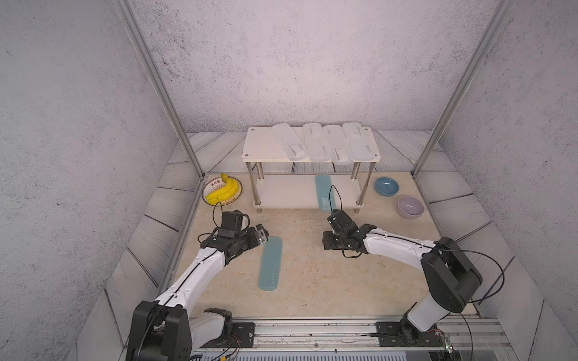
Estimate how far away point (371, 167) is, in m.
0.845
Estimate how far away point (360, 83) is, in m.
0.914
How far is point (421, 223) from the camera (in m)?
1.038
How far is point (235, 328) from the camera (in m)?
0.756
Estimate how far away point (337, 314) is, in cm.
79.0
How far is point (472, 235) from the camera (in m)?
0.889
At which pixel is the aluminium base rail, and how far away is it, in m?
(276, 335), 0.759 m
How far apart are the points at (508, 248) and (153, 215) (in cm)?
123.2
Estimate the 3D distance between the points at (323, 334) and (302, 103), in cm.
88.9
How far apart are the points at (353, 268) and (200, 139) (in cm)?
91.7
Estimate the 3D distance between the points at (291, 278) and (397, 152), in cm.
81.9
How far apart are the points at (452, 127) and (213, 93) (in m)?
1.028
